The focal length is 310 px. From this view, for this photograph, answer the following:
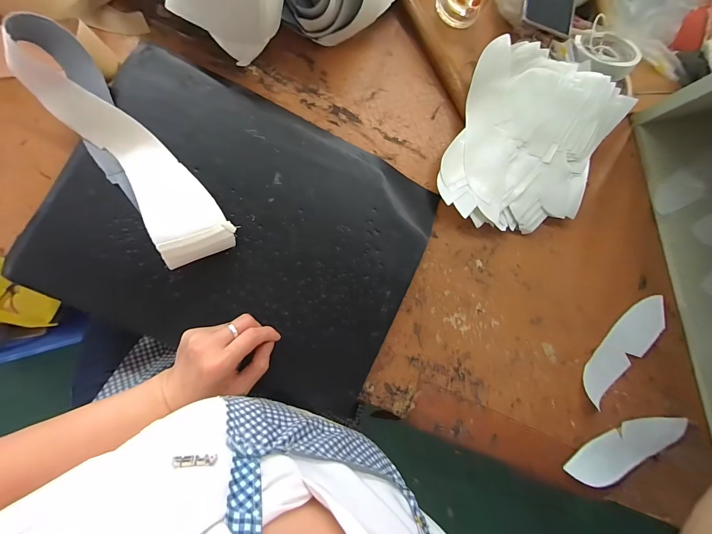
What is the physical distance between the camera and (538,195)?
45.0 centimetres

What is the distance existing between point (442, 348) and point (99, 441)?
382mm

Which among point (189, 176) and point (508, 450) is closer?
point (189, 176)

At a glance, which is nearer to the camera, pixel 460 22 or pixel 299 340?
pixel 299 340

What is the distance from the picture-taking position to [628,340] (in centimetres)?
46.7

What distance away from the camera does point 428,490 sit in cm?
110.0

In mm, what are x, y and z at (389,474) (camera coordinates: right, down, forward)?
(30, 187, 284)

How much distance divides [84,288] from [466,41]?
2.029 ft

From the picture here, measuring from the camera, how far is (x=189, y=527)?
176mm

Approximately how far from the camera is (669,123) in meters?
0.585

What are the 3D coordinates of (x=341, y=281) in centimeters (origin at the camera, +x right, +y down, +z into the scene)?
(-1.8, 1.8, 39.5)

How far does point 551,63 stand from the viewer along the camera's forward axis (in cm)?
42.9

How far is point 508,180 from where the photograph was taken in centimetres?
43.7

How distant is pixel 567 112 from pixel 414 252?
30.5 centimetres

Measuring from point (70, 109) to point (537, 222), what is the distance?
586mm

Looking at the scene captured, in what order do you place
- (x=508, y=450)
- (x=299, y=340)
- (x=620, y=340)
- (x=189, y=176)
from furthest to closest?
(x=620, y=340)
(x=508, y=450)
(x=299, y=340)
(x=189, y=176)

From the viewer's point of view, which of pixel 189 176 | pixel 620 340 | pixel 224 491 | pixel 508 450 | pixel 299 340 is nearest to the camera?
pixel 224 491

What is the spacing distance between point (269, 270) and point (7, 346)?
906 mm

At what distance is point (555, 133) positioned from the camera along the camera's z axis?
451 mm

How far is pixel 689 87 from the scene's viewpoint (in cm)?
44.3

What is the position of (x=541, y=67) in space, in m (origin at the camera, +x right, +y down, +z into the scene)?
(0.252, -0.272, 0.428)

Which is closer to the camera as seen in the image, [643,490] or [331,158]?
[331,158]

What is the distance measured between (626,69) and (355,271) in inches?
19.30
